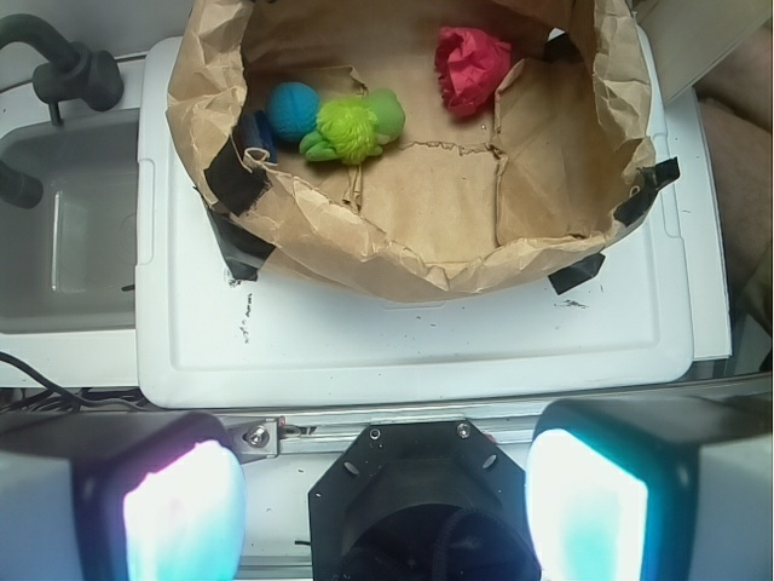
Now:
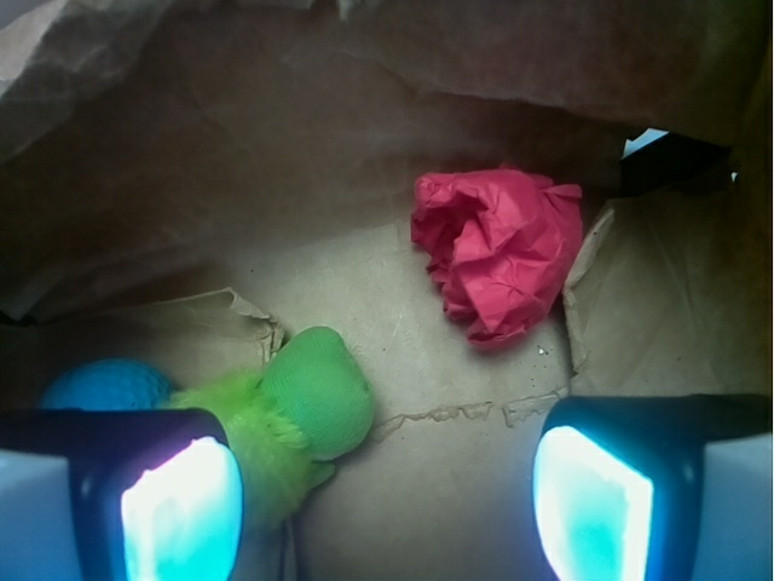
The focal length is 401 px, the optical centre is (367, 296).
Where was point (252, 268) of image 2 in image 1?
[355, 64]
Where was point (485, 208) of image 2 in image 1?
[463, 40]
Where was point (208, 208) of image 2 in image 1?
[342, 28]
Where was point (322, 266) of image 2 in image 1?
[389, 70]
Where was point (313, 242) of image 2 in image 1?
[387, 57]
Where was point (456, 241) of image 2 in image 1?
[450, 54]
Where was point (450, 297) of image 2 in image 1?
[444, 85]
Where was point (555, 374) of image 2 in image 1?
[486, 137]
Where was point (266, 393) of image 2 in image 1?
[364, 102]
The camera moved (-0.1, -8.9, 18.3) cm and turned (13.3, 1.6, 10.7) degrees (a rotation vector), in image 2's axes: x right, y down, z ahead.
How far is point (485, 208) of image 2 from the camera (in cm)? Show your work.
Match in image 1: (463, 40)
Lens distortion: too large to triangulate
Depth ≈ 10.3 cm
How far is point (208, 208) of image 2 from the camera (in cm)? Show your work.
Match in image 1: (342, 28)
Lens distortion: too large to triangulate
Depth ≈ 13.9 cm
